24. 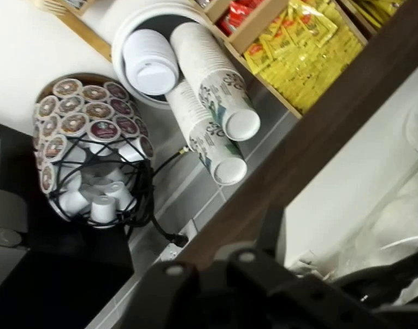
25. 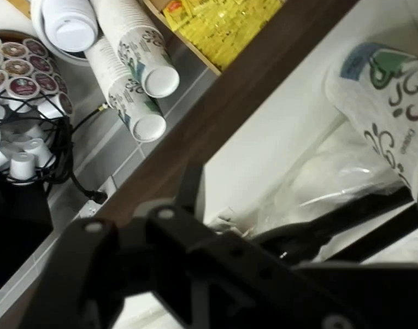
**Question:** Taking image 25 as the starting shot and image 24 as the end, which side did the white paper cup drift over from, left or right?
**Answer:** left

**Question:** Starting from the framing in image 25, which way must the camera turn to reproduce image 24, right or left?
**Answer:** left

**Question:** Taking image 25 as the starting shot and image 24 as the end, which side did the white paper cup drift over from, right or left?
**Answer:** left

